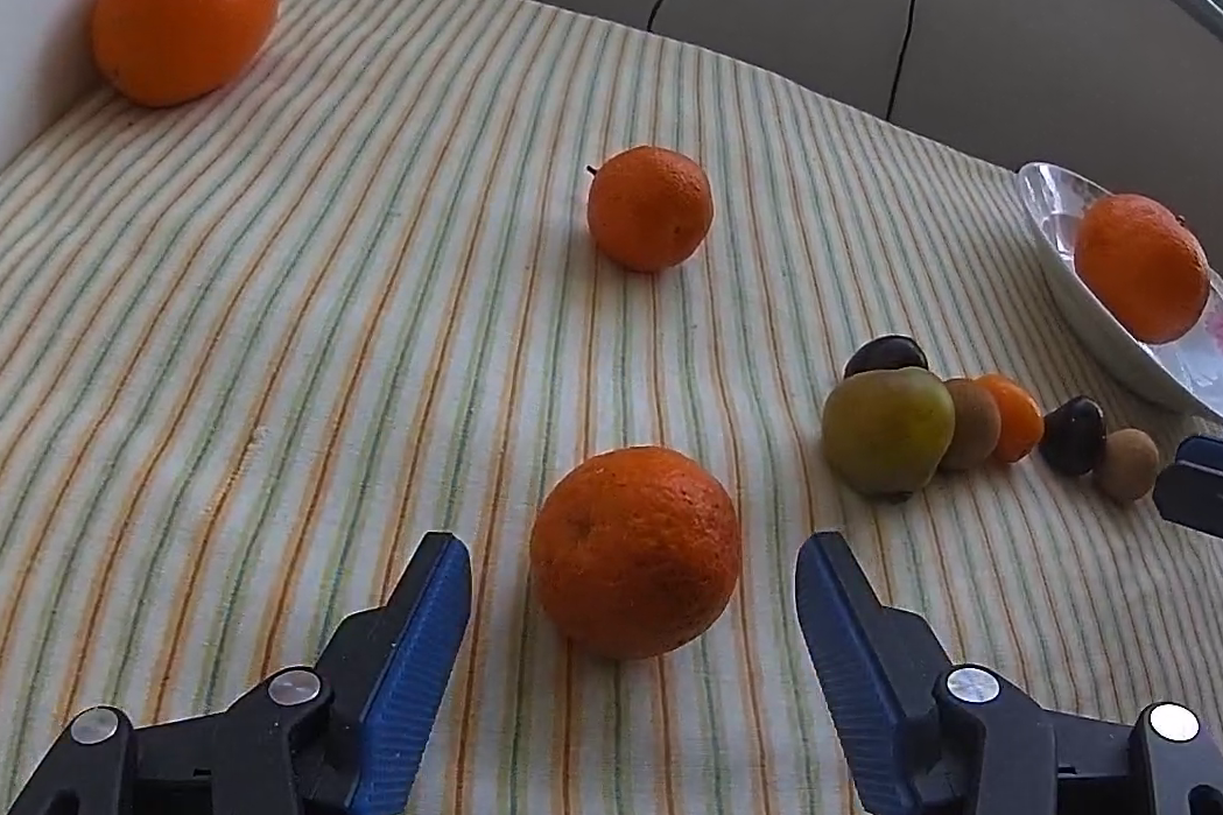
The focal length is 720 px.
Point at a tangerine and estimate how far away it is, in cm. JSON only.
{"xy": [638, 536], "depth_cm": 11.3}
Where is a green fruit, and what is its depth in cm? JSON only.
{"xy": [884, 421], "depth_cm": 16.4}
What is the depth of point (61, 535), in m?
0.105
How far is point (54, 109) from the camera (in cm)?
17.9
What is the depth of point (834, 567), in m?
0.098
